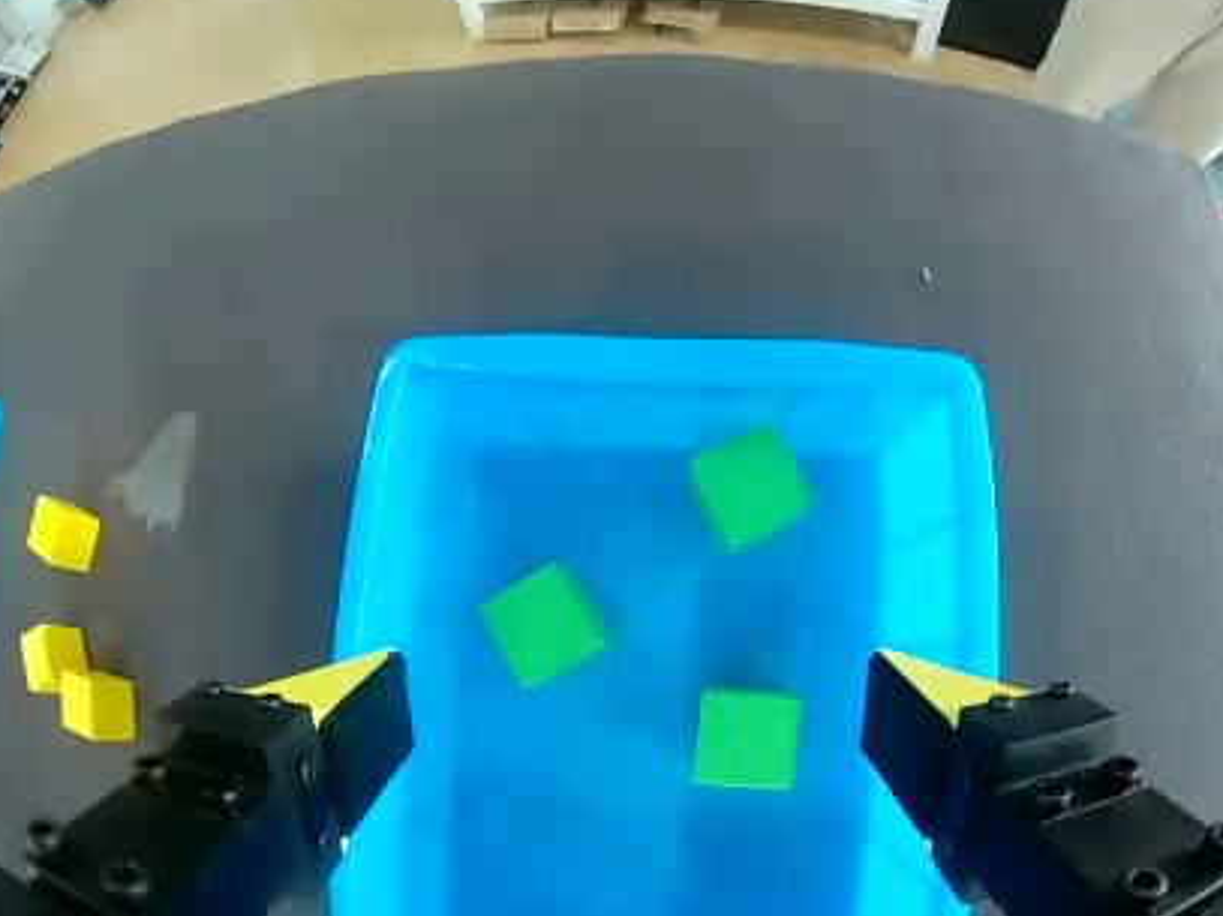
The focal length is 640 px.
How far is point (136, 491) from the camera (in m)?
0.244
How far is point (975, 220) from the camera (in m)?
0.253
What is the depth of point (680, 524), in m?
0.221
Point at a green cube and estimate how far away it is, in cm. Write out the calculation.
Pixel: (542, 623)
Edge pixels: (519, 584), (570, 669)
Span in the image = sqrt((570 - 519)**2 + (669 - 584)**2) = 99 px
Physical span ~ 3.1 cm
Distance from the camera = focal length * physical span / span in the image = 640 * 3.1 / 99 = 20.0 cm
